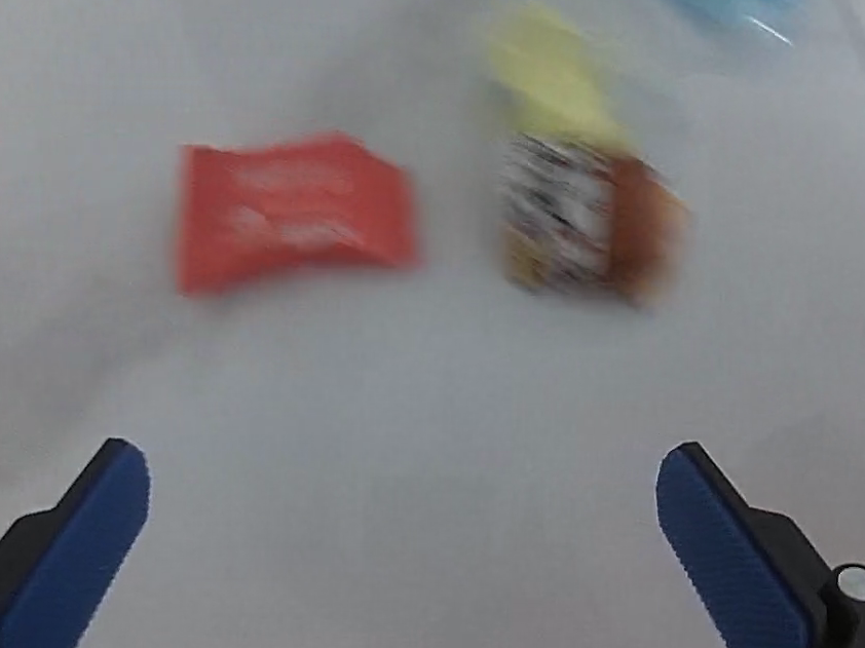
Would the centre of the photo get closer to the red wrapper at 296,215 if the red wrapper at 296,215 were nudged slightly leftward?

No

Which side of the brown printed wrapper at 589,225 needs a block so the red wrapper at 296,215 can't slide sideways into it, left or right, from the camera's view?

Left

If the brown printed wrapper at 589,225 is the target, which direction of camera turn would correct the aim, left or right?

Right

